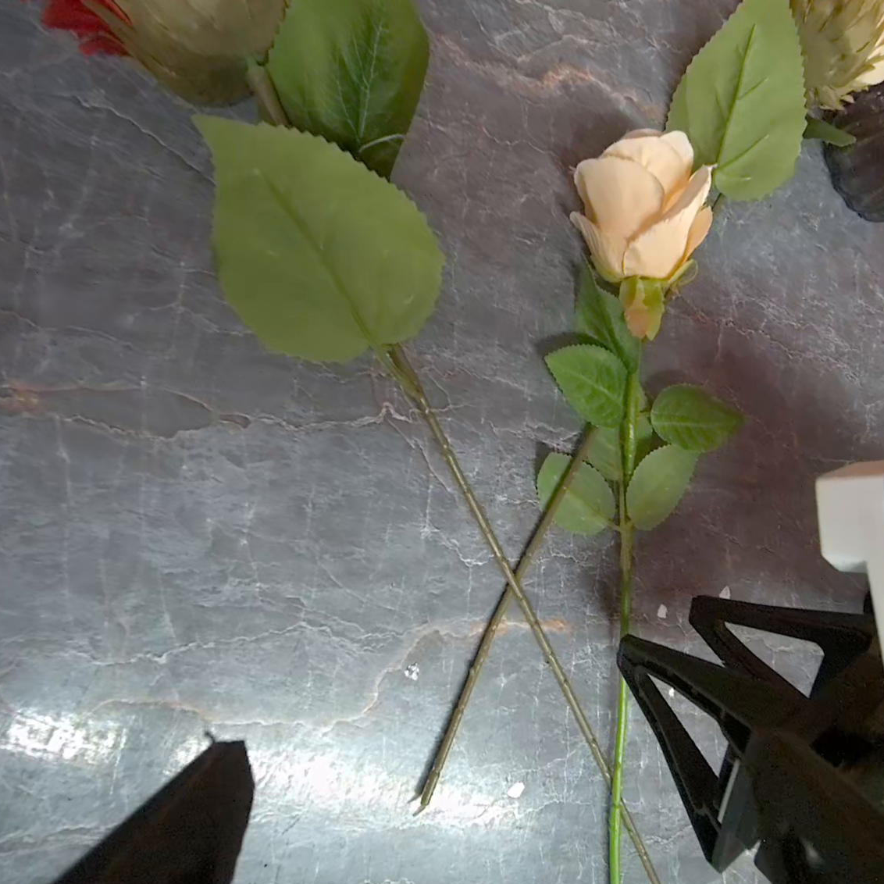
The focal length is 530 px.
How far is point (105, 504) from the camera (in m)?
0.19
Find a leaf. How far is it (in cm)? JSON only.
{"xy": [328, 251], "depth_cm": 16.6}
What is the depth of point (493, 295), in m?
0.25
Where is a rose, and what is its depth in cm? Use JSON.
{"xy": [645, 222], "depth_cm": 23.6}
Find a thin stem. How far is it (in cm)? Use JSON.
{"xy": [453, 463], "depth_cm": 24.1}
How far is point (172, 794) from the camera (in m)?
0.08
